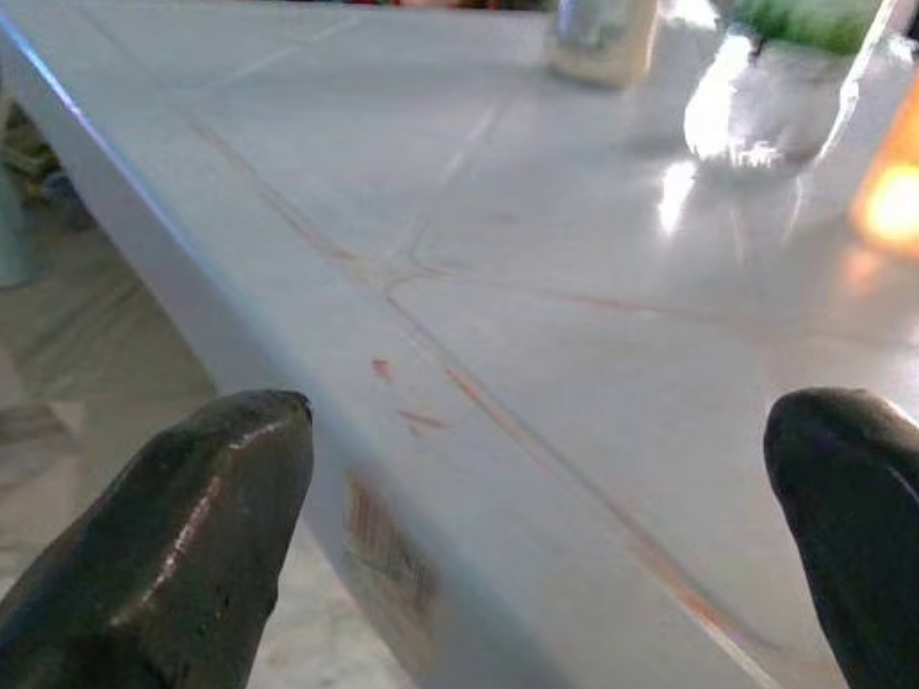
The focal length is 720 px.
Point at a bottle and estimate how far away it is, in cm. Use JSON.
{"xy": [602, 34], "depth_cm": 38.7}
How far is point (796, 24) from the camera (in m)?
0.290
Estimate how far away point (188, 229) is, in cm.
20.1
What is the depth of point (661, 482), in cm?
15.6
